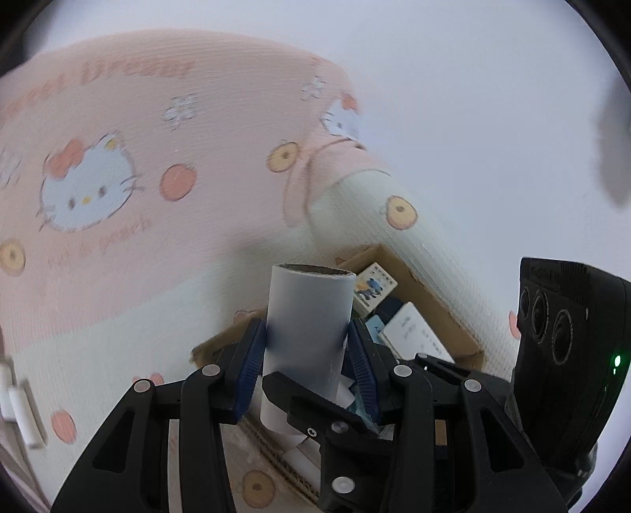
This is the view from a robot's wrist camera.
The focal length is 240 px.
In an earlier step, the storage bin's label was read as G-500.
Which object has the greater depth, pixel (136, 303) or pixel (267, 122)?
pixel (267, 122)
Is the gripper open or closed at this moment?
The gripper is closed around a white tube.
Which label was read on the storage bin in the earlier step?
G-500
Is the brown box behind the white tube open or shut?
The brown box is open.
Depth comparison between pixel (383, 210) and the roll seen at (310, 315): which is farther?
pixel (383, 210)
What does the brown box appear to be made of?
The box appears to be made of cardboard.
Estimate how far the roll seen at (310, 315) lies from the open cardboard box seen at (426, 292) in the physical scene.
10.9 inches
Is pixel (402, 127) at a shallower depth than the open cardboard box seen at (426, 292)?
no
